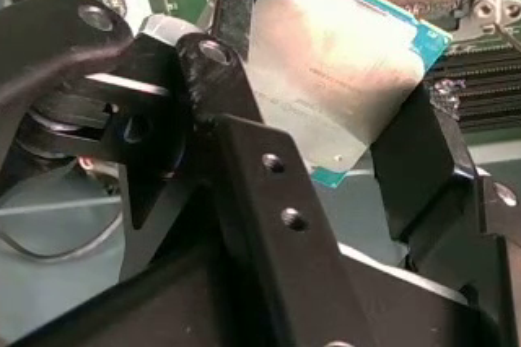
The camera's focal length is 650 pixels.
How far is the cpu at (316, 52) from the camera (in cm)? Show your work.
Actual size ≈ 4.2 cm
Edge pixels: (253, 1), (393, 114)
Apparent size = √((393 - 253)² + (114 - 1)²) = 180 px
Distance = focal length · actual size / apparent size = 650 · 4.2 / 180 = 15.2 cm
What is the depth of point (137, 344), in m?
0.063
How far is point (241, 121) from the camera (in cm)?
9.5
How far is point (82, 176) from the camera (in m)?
0.308
